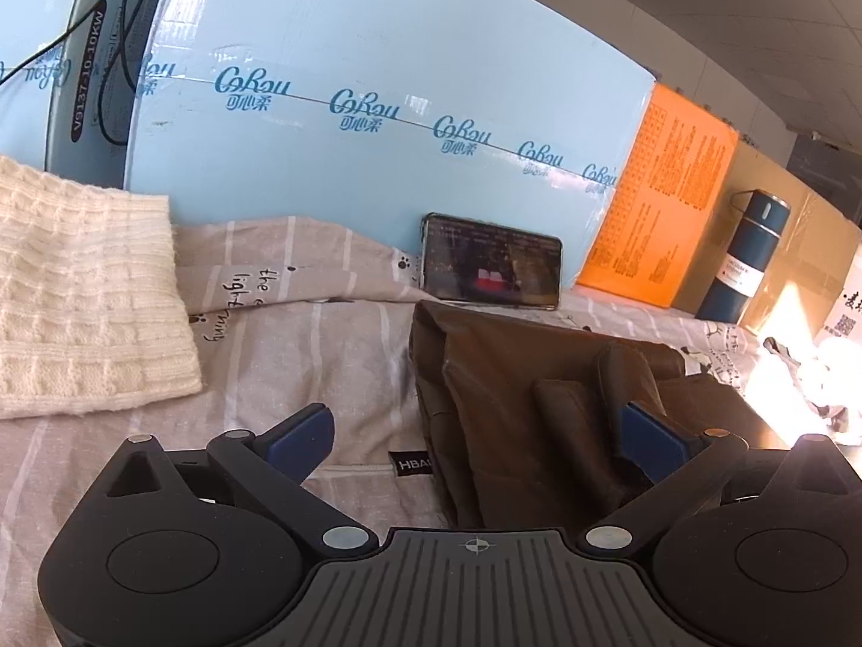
[request] For a close-range photo scan at the same distance, which of the blue Corou box @ (335, 71) or the phone would take more shots to cover completely?
[A] the phone [B] the blue Corou box
[reply] [B] the blue Corou box
[request] Suppose the length of the phone minus the length of the blue Corou box @ (335, 71) came out above zero. Must something have gone wrong?
[A] yes [B] no
[reply] [A] yes
